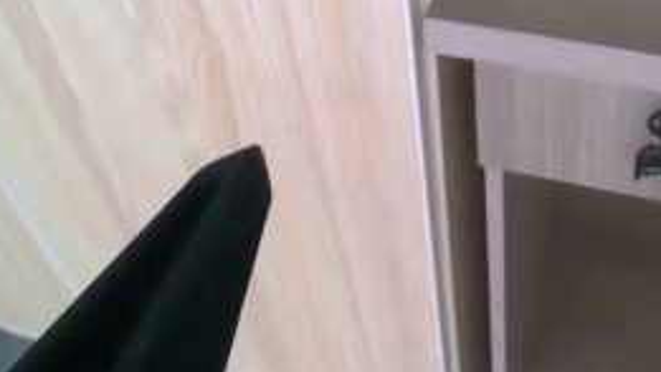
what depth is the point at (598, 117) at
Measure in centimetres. 54.9 cm
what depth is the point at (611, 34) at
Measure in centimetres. 50.4 cm
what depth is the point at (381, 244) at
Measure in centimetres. 74.0 cm
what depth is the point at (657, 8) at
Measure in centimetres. 51.6 cm
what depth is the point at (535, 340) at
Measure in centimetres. 100.8 cm
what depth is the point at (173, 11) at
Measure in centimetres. 62.6 cm
